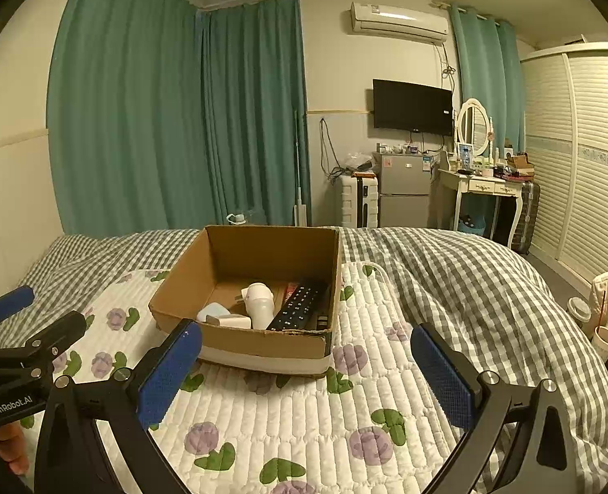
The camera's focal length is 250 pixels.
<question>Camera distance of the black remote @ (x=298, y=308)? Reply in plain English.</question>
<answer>13.0 inches or so.</answer>
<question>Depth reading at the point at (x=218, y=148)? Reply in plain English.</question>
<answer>Close to 83.0 inches.</answer>
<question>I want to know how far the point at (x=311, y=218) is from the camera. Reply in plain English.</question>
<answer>It's 90.8 inches away.</answer>
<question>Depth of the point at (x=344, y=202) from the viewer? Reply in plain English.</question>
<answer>I'd estimate 69.8 inches.</answer>
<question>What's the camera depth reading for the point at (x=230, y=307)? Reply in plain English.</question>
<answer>Somewhere near 15.5 inches.</answer>
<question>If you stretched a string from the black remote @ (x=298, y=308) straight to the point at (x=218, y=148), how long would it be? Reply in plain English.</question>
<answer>I get 86.1 inches.</answer>
